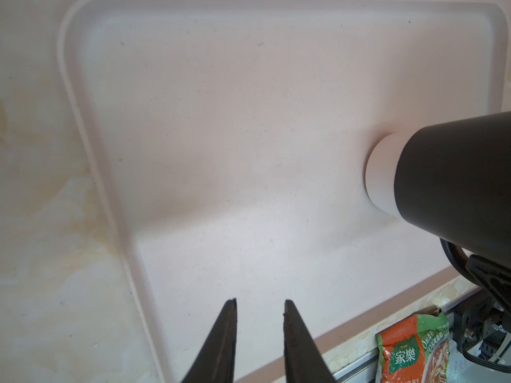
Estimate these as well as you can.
[request] what's the forward distance to the tray at [189, 100] from the fingertips along the approach axis
[reply] about 81 mm
[request] what's the forward distance to the black cup at [474, 172] from the fingertips along the approach axis
[reply] about 40 mm
[request] How much left-right adjustment before the fingers are lined up with the black cup at [474, 172]?
[reply] 112 mm right
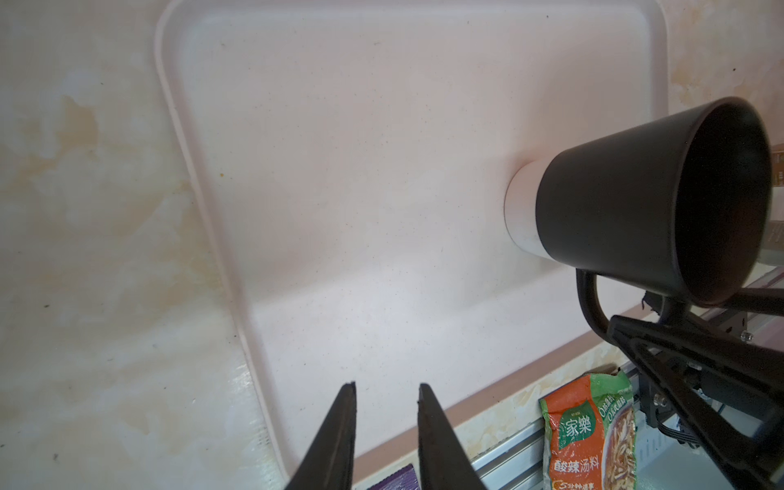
[request] what's the forward distance to the pale tray at [382, 170] from the fingertips along the approach axis
[reply] about 109 mm
[request] How much left-right adjustment before the fingers are lined up with the pale tray at [382, 170]?
[reply] 3 mm left
